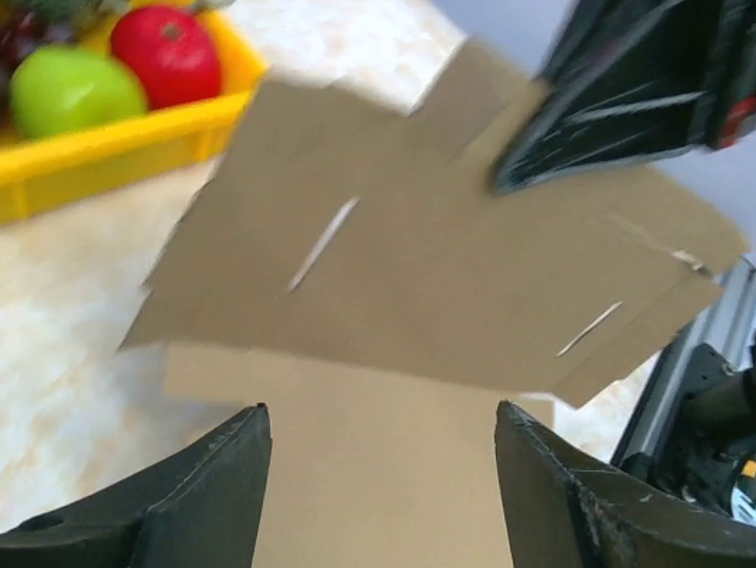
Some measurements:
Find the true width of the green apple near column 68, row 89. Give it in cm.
My estimate is 7 cm.

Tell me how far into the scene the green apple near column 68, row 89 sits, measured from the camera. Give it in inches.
Looks like 12 in.

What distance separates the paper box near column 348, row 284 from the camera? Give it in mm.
Approximately 240 mm.

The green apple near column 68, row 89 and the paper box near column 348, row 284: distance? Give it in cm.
Estimated: 21 cm.

